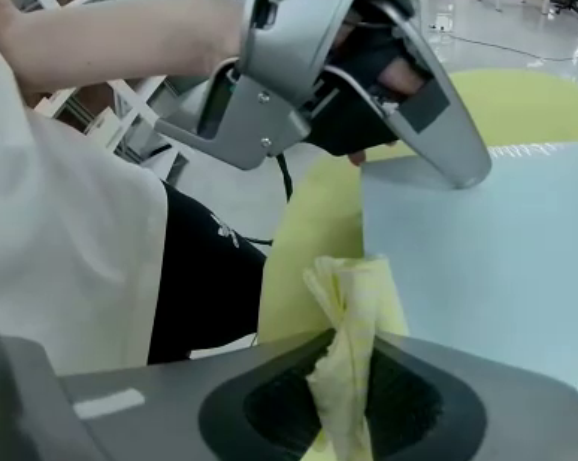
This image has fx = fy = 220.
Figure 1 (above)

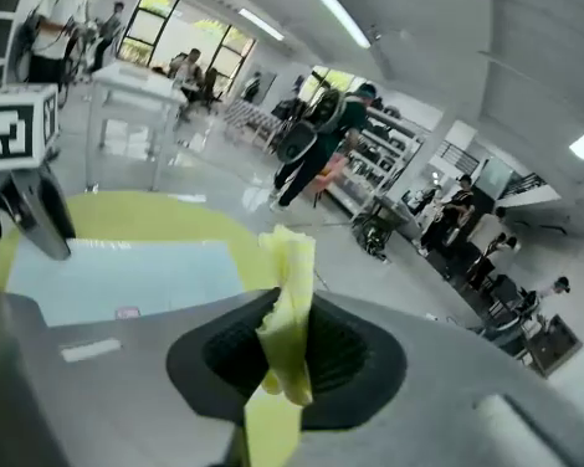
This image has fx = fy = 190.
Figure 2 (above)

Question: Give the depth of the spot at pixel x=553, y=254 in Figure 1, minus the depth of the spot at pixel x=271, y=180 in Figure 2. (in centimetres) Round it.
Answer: -260

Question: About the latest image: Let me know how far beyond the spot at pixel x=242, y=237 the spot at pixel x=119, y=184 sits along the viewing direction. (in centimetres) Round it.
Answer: 65

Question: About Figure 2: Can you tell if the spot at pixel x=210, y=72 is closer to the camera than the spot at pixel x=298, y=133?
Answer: Nope

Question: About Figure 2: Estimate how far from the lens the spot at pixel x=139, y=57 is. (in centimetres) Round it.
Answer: 262

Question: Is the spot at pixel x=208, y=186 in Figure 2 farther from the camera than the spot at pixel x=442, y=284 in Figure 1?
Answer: Yep

